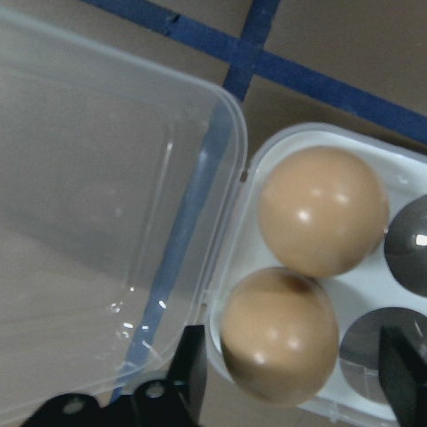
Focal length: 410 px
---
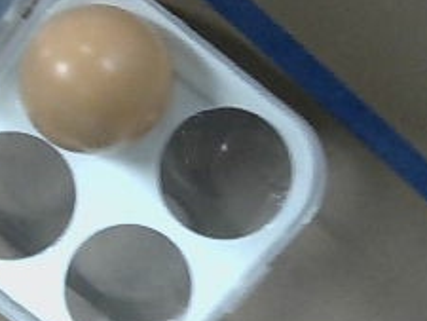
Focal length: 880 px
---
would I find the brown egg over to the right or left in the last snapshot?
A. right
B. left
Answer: B
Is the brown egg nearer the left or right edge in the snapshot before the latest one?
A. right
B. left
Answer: A
